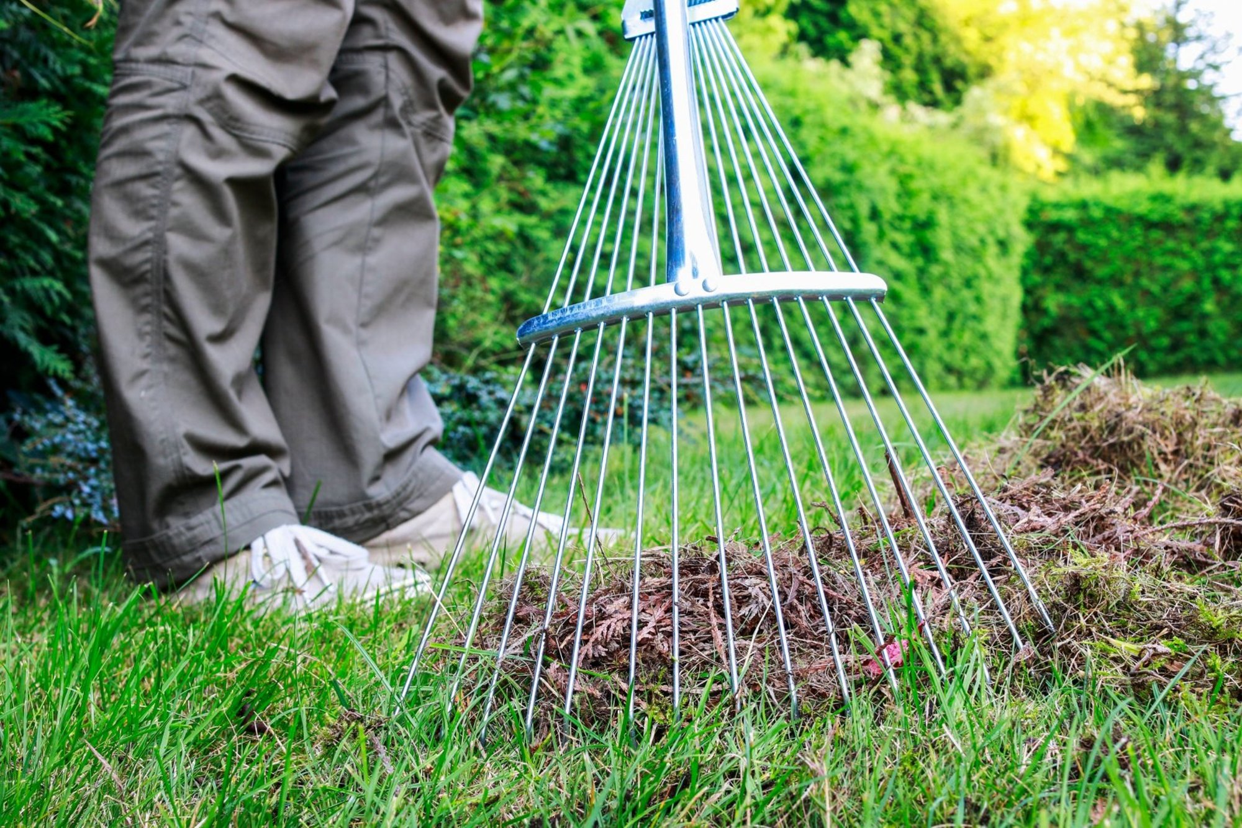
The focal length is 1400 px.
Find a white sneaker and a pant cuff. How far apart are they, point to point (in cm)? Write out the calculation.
White sneaker: pixel (482, 529), depth ~ 132.9 cm
Pant cuff: pixel (206, 537), depth ~ 118.9 cm
Gap across the image ~ 22.0 cm
Depth gap = 132.9 - 118.9 = 14.0 cm
Total distance = sqrt(gap across the image**2 + depth gap**2) = sqrt(22.0**2 + 14.0**2) = 26.1 cm
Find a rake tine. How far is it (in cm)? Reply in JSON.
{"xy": [580, 438], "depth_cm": 92.2}
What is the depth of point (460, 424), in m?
1.885
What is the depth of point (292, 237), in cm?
133.3
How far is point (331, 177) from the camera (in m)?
1.336
